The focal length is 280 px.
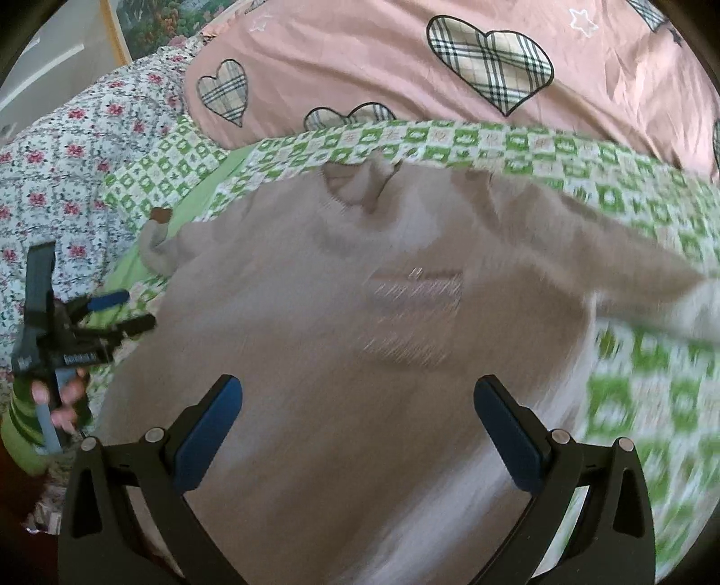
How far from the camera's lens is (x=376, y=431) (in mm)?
164

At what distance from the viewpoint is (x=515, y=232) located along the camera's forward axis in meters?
0.223

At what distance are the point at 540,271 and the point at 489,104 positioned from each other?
35.2cm

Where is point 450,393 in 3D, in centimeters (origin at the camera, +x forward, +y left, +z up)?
(16.0, -5.9, -6.1)

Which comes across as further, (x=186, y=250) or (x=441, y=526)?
(x=186, y=250)

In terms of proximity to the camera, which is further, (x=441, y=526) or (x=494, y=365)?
(x=494, y=365)

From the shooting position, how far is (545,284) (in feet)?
0.559

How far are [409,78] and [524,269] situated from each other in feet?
1.279

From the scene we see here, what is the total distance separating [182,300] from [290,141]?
41.4cm

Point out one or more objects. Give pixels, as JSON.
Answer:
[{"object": "floral bedspread", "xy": [68, 149]}]

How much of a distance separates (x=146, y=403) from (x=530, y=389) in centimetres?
34.8

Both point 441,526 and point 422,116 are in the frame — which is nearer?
point 441,526

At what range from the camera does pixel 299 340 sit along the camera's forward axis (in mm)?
230

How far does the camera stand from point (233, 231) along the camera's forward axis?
1.211 feet

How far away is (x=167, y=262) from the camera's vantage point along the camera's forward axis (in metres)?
0.421

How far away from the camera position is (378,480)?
137 millimetres

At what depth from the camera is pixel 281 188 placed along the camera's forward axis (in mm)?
389

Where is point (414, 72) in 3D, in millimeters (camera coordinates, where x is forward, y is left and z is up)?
(346, -98, 378)
